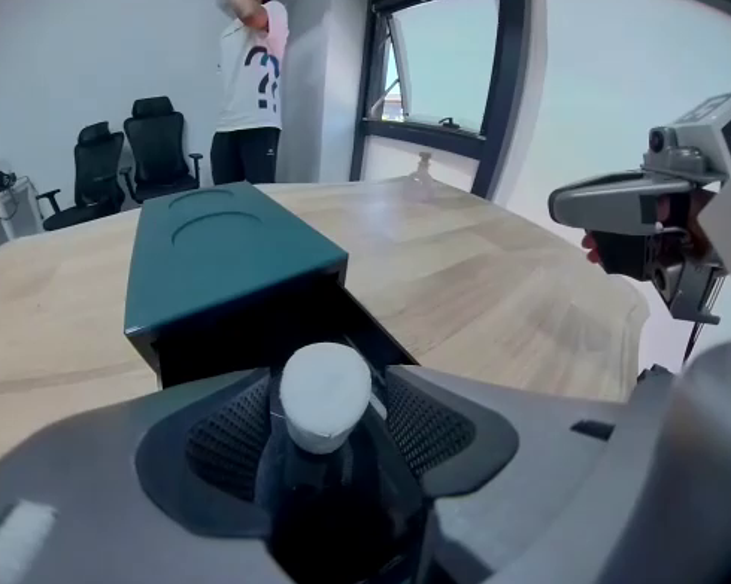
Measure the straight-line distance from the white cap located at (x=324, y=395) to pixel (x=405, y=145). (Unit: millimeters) 1443 mm
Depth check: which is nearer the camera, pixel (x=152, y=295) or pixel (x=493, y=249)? Pixel (x=152, y=295)
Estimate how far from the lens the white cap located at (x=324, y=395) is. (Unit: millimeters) 91 mm
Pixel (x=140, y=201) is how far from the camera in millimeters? 1083 mm
